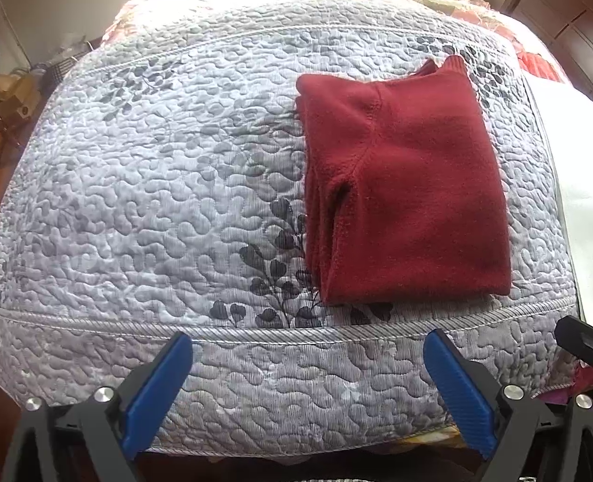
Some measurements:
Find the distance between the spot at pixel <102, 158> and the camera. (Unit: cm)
approx. 36.6 cm
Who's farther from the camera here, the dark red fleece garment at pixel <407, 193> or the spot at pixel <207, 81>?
the spot at pixel <207, 81>
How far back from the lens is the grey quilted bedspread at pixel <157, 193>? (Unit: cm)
approx. 34.2 cm
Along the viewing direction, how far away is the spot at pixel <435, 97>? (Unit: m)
approx. 0.316 m
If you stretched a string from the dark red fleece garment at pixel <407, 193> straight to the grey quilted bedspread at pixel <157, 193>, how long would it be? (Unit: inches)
approx. 11.9 in
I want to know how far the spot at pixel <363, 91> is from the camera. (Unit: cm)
approx. 32.8 cm
